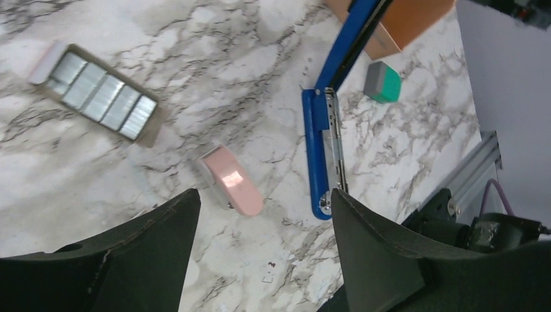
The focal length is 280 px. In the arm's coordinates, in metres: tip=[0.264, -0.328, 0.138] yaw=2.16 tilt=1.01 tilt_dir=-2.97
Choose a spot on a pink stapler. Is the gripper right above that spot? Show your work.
Pink stapler: pixel (224, 172)
Spot straight below the gripper: (193, 182)
Error right in the picture ≈ 0.016 m
Error up in the picture ≈ 0.010 m
Picture right, in the arm's axes = (cos(yaw), sin(yaw)) = (cos(2.16), sin(2.16)) = (-0.556, 0.831)
Picture up, in the arm's axes = (-sin(yaw), cos(yaw)) = (-0.831, -0.556)
Move = error right × picture right + error up × picture up = 0.016 × (-0.556, 0.831) + 0.010 × (-0.831, -0.556) = (-0.017, 0.008) m
Goal = tip + move = (0.264, -0.328) + (-0.017, 0.008) = (0.247, -0.320) m
Length of the move = √((-0.017)² + 0.008²) = 0.019 m
Lined up (within 0.02 m)? 0.019 < 0.02, so yes
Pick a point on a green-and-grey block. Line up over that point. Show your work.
Green-and-grey block: pixel (383, 81)
Spot straight below the gripper: (193, 182)
Error right in the picture ≈ 0.236 m
Error up in the picture ≈ 0.123 m
Picture right, in the arm's axes = (cos(yaw), sin(yaw)) = (cos(2.16), sin(2.16)) = (-0.556, 0.831)
Picture up, in the arm's axes = (-sin(yaw), cos(yaw)) = (-0.831, -0.556)
Move = error right × picture right + error up × picture up = 0.236 × (-0.556, 0.831) + 0.123 × (-0.831, -0.556) = (-0.233, 0.128) m
Goal = tip + move = (0.264, -0.328) + (-0.233, 0.128) = (0.031, -0.200) m
Length of the move = √((-0.233)² + 0.128²) = 0.266 m
Lined up to begin with (within 0.02 m)? 0.266 ≥ 0.02, so no
